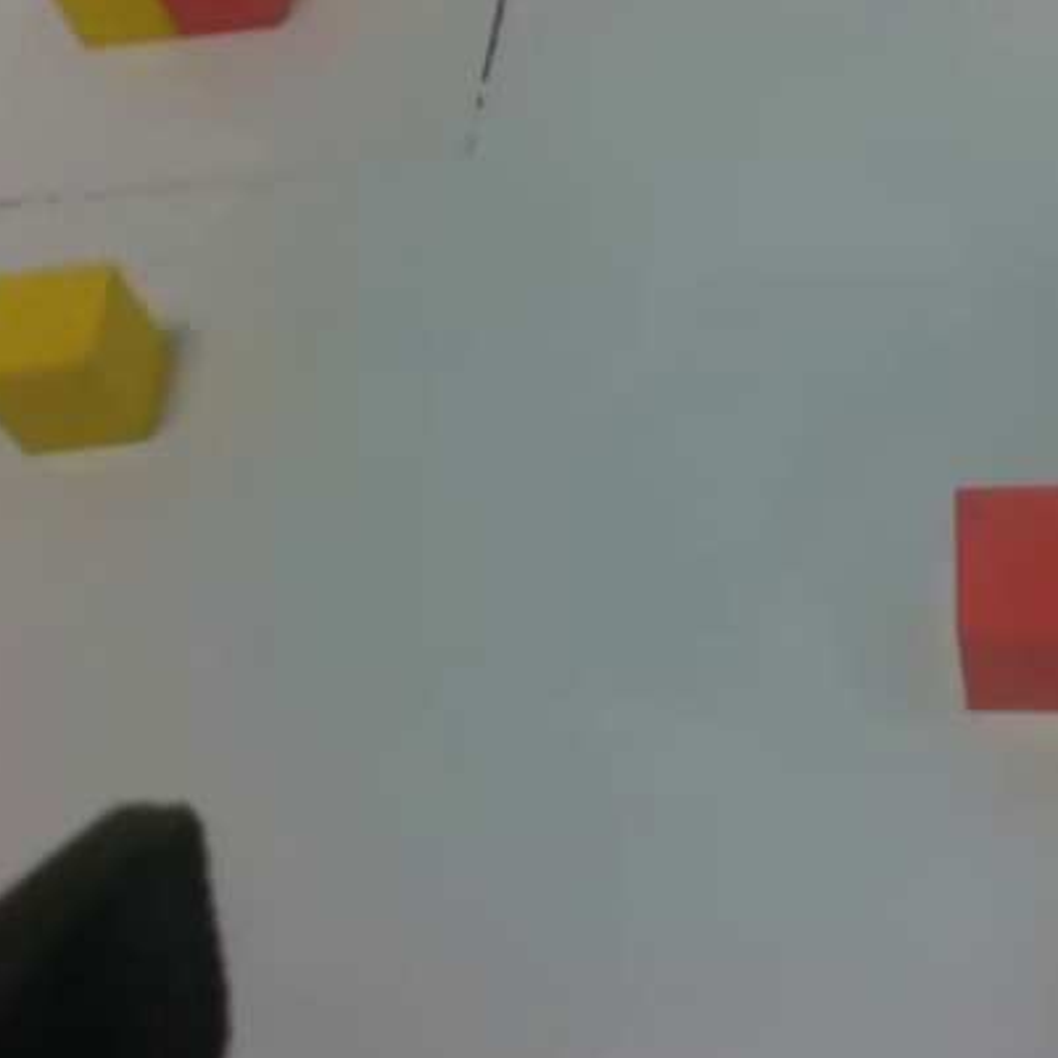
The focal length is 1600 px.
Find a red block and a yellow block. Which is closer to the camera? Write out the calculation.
Red block: pixel (1046, 594), depth ~ 36.3 cm
Yellow block: pixel (67, 360), depth ~ 45.9 cm
Compare the depths: 36.3 < 45.9
Closer: red block
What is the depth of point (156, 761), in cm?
41.5
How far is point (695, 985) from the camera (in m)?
0.357
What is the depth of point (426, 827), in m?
0.391
